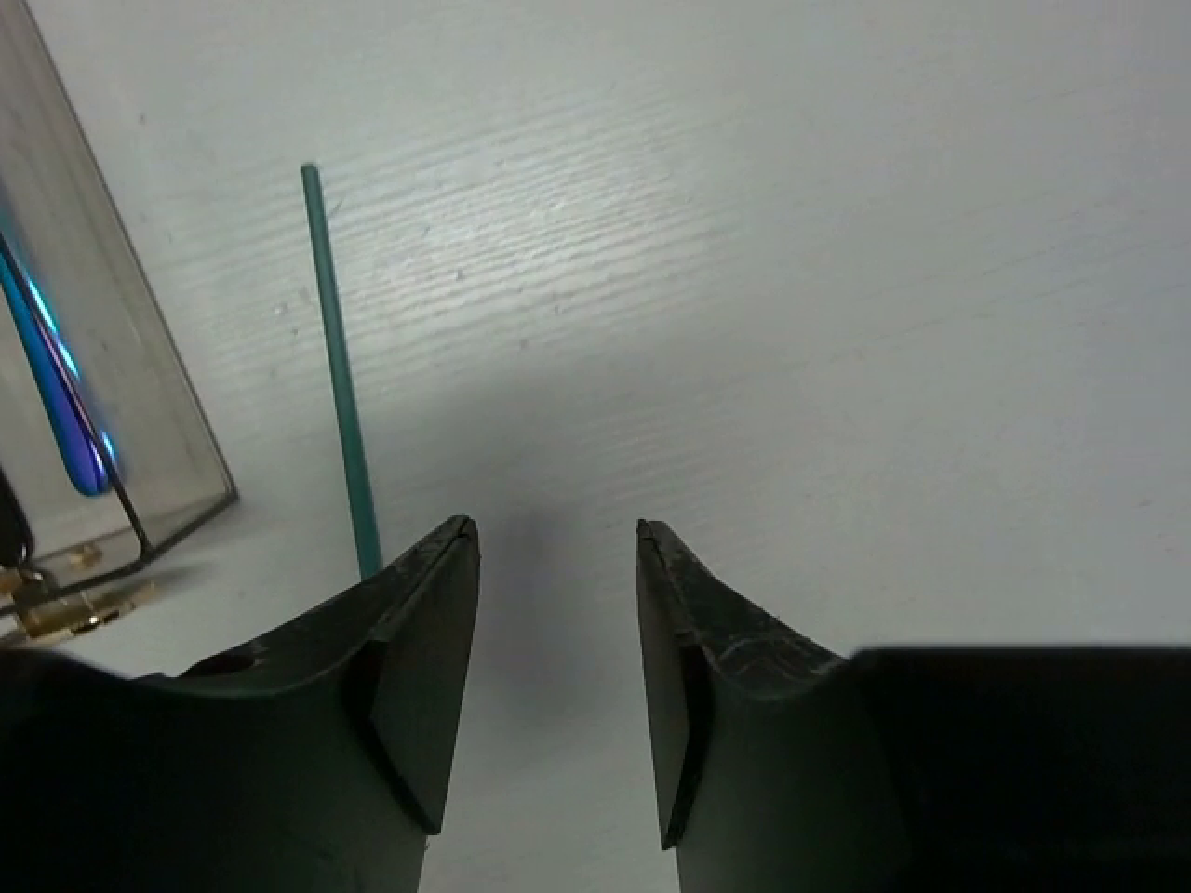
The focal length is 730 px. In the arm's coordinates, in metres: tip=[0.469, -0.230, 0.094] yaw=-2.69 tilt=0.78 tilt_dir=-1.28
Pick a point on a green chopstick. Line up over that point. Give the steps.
Green chopstick: at (361, 506)
Going straight down, the gripper lands at: (526, 477)
Offset right in the image ≈ -0.050 m
Offset up in the image ≈ -0.008 m
Image right, in the arm's axes = (cos(yaw), sin(yaw)) = (cos(-2.69), sin(-2.69)) = (-0.900, -0.436)
Image up, in the arm's axes = (-sin(yaw), cos(yaw)) = (0.436, -0.900)
Move = offset right · image right + offset up · image up = -0.050 · (-0.900, -0.436) + (-0.008) · (0.436, -0.900) = (0.042, 0.029) m
Target = tip + move = (0.469, -0.230) + (0.042, 0.029) = (0.511, -0.201) m
Length of the move = √(0.042² + 0.029²) = 0.051 m
Already lined up (within 0.02 m)? 0.051 ≥ 0.02, so no
